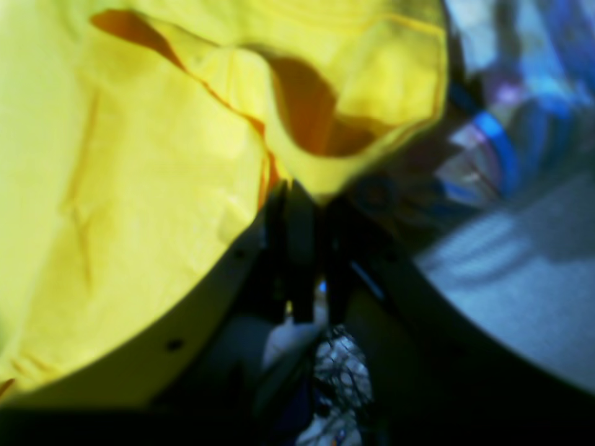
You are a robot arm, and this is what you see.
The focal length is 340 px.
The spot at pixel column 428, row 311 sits 65 mm from the camera.
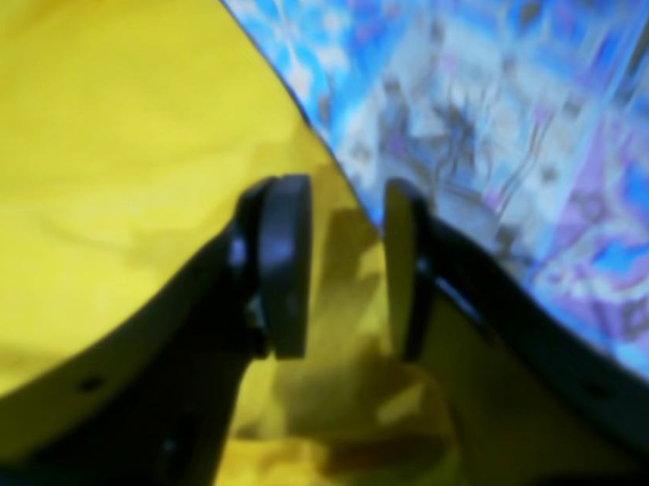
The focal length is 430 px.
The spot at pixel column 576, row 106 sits 179 mm from the camera.
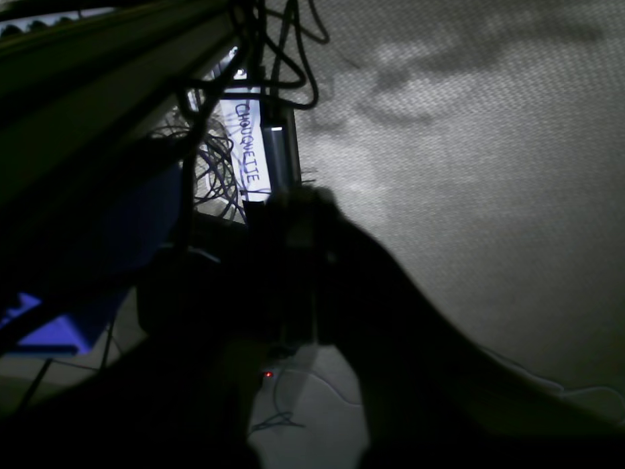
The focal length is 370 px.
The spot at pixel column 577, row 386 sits 1082 mm from the camera.
